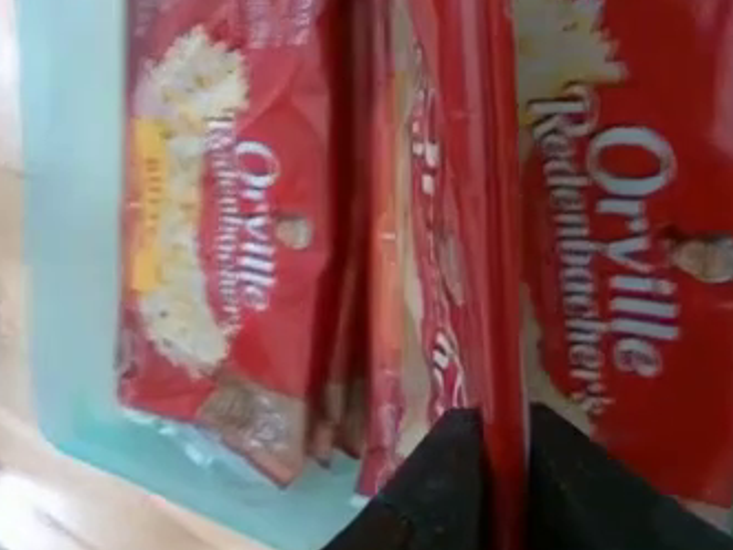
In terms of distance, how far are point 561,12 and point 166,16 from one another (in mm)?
151

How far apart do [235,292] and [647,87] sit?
0.145 m

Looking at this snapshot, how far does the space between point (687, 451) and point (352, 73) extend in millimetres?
134

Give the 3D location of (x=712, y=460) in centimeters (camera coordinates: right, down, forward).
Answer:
(6.9, 3.7, 13.6)

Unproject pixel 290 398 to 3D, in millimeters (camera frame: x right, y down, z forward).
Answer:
(-23, 39, 224)

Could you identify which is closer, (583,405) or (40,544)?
(583,405)

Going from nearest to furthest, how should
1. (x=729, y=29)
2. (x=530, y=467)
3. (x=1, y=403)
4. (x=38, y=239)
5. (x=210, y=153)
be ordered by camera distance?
(x=530, y=467) → (x=729, y=29) → (x=210, y=153) → (x=38, y=239) → (x=1, y=403)

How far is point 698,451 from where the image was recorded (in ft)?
0.452

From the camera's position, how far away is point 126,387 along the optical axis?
0.274m

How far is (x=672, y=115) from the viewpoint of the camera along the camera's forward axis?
13.9 cm

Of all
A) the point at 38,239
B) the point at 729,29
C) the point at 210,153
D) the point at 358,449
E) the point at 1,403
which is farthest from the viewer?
the point at 1,403

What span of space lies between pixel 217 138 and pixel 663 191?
0.148 meters

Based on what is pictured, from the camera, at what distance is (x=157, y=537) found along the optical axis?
0.349 m

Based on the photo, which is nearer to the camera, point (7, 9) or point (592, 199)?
point (592, 199)

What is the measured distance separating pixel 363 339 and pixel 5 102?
0.291 meters

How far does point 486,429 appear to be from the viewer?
93 millimetres

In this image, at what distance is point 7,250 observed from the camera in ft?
1.370

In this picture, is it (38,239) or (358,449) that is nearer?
(358,449)

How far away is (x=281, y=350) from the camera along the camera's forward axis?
0.225 meters

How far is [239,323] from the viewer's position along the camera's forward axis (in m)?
0.237

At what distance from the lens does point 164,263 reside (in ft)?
0.850

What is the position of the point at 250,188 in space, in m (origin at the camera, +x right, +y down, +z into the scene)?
(-0.036, -0.027, 0.231)

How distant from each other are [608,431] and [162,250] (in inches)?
6.76
